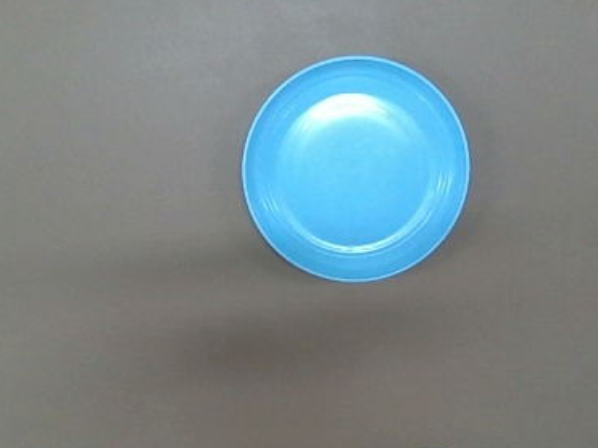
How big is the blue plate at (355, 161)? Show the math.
Actual span ≈ 19.8 cm
Edges: (242, 169), (469, 169)
Apparent span = 469 - 242 = 227 px
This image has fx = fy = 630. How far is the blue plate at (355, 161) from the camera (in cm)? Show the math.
Distance from the camera = focal length · actual span / apparent span = 630 · 19.8 / 227 = 55.0 cm
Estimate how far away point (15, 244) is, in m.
0.583
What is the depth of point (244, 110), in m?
0.561
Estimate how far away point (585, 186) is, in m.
0.568
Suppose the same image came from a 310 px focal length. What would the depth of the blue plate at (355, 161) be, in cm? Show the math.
Distance from the camera = focal length · actual span / apparent span = 310 · 19.8 / 227 = 27.0 cm
